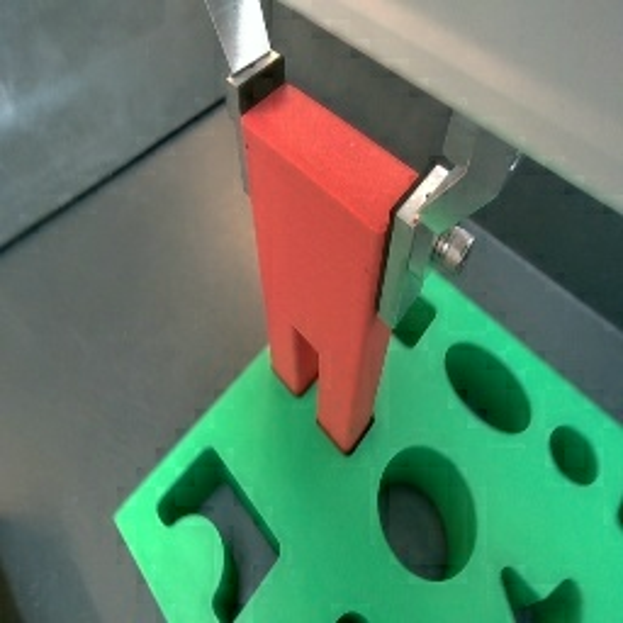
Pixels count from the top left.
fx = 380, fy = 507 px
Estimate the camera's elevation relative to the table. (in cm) 26cm
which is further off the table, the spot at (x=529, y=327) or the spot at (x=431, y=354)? The spot at (x=431, y=354)
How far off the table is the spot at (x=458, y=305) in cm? 5cm
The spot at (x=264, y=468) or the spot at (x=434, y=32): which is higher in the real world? The spot at (x=434, y=32)
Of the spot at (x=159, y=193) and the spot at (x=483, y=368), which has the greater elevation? The spot at (x=483, y=368)
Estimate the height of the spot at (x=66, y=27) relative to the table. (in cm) 8cm
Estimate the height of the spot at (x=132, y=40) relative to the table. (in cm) 6cm
